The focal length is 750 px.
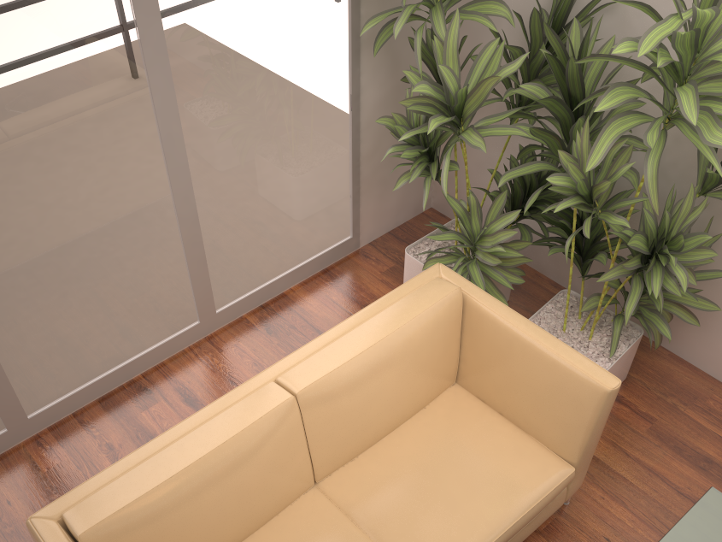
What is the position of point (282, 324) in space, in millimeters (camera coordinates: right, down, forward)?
(-408, 277, 3897)

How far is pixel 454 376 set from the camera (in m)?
3.05

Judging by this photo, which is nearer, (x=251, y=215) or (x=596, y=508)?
(x=596, y=508)

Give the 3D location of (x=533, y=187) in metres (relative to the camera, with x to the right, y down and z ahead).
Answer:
(0.78, -0.37, 3.53)

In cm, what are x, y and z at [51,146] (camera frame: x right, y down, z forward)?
(-112, -45, 276)

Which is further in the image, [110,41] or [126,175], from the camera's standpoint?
[126,175]

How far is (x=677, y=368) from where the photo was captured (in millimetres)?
3677

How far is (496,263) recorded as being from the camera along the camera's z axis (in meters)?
3.28

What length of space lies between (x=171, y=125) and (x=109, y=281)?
721 mm

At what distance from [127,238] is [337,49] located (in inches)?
49.7

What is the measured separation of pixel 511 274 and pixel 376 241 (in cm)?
111

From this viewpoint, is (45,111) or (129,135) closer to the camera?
(45,111)

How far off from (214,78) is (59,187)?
2.49 feet

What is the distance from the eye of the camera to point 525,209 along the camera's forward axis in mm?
3002

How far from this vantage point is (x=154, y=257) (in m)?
3.34

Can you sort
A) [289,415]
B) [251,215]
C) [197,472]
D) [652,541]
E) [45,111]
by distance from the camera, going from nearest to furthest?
[197,472], [289,415], [45,111], [652,541], [251,215]

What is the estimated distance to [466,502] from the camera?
261cm

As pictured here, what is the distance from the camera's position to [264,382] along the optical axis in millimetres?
2541

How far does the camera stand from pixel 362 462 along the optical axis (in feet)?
9.07

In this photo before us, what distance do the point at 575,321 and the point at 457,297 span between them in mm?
917

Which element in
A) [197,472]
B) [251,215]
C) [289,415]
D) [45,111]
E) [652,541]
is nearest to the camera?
[197,472]

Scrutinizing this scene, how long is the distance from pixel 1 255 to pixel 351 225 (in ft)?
6.30

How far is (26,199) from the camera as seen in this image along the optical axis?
2.78 m
